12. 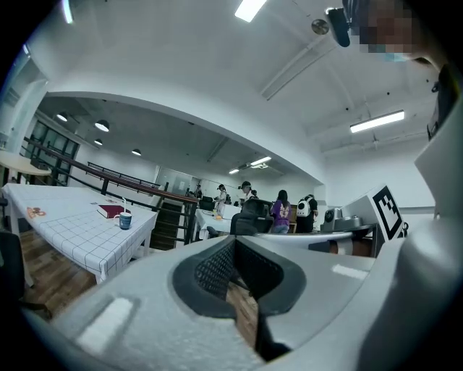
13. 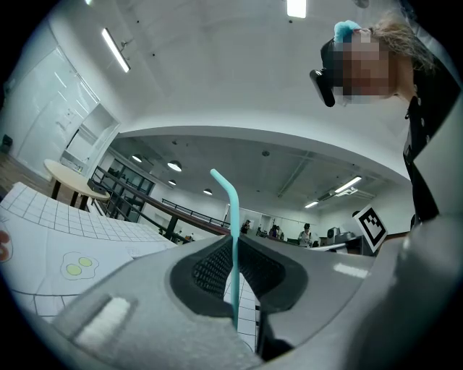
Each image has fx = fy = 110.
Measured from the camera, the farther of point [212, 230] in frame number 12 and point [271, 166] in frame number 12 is point [271, 166] in frame number 12.
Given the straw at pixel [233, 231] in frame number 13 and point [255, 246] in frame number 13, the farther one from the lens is the straw at pixel [233, 231] in frame number 13.
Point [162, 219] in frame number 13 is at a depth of 19.7 feet.
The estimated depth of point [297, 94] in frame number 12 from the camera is 5.8 feet.
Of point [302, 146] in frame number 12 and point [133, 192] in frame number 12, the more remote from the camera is point [133, 192] in frame number 12.
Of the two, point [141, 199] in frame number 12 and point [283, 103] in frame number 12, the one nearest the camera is point [283, 103] in frame number 12.
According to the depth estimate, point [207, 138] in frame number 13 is 11.4 feet from the camera.
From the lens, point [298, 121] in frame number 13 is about 3.9 feet away.
